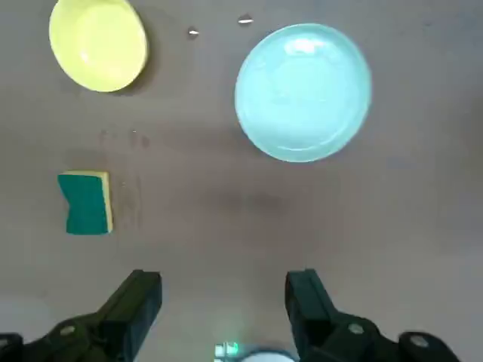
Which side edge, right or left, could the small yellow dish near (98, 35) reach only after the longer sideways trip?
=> right
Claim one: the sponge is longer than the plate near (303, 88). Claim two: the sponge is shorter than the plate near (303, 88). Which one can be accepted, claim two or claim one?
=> claim two
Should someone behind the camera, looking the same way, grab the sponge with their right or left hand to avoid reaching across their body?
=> left
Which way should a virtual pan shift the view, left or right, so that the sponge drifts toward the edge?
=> right
